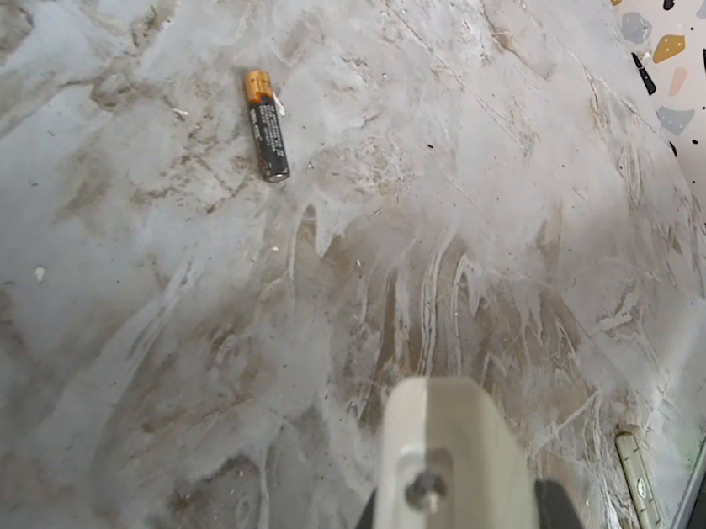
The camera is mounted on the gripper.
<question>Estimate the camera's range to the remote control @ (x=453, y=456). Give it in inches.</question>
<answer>2.9</answer>
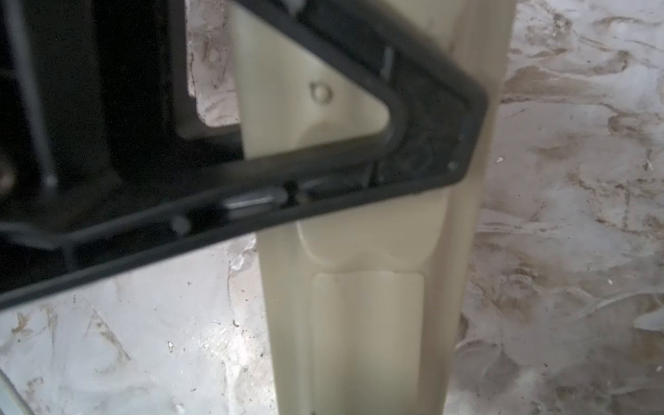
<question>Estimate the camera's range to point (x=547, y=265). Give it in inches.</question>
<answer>6.6</answer>
